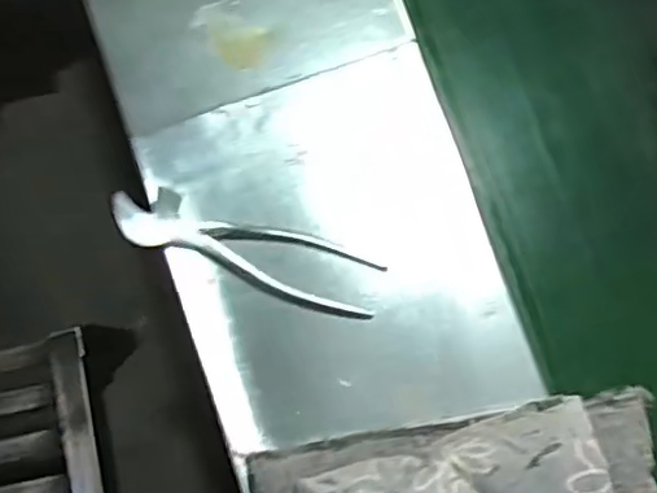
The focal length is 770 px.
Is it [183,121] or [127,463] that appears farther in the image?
[127,463]

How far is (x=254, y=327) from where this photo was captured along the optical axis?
1.774 feet

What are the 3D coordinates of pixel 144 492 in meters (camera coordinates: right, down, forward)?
(-0.298, 0.398, 1.246)

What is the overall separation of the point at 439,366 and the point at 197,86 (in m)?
0.273

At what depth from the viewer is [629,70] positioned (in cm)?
60.9

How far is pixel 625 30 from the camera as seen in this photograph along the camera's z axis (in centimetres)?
61.0

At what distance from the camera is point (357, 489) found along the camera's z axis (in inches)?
18.99

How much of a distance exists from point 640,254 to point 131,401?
2.948ft

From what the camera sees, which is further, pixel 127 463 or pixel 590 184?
pixel 127 463

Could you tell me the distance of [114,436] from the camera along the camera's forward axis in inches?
47.98

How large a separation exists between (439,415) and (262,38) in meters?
0.310

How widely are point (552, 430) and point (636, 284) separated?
177mm

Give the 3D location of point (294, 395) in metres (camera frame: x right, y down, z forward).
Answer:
(-0.024, 0.104, 0.538)

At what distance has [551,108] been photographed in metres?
0.603

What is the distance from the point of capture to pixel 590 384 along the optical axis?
0.565 m

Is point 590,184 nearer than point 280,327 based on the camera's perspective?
No

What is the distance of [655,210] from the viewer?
59.8 cm

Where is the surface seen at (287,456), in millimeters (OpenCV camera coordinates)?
(-28, 139, 512)

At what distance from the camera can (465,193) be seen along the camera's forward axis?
560 millimetres

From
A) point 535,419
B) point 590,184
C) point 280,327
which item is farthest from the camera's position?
point 590,184

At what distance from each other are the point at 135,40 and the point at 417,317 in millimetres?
292

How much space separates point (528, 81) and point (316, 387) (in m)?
0.290

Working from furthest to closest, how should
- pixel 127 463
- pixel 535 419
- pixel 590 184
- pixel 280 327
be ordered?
pixel 127 463 → pixel 590 184 → pixel 280 327 → pixel 535 419
